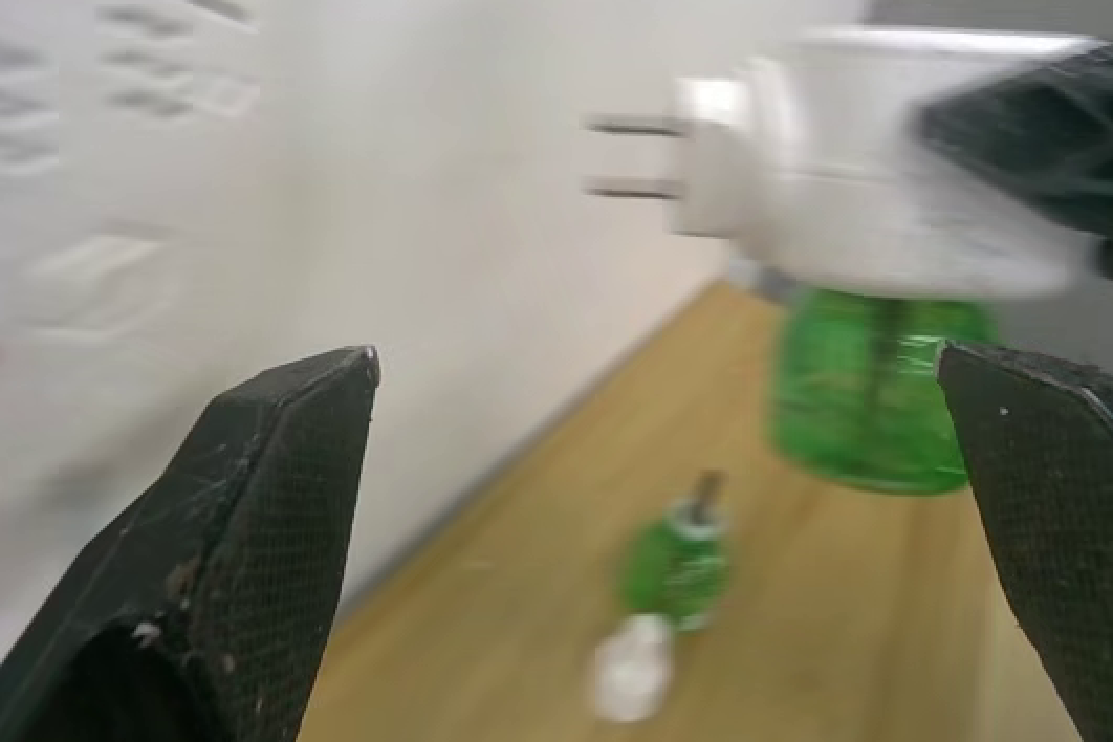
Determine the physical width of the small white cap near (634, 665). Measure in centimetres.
3.0 cm.
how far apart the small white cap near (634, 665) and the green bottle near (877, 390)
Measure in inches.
7.5 in.
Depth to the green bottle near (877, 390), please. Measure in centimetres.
16.1 cm.
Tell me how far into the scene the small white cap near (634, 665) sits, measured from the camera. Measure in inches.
12.0 in.
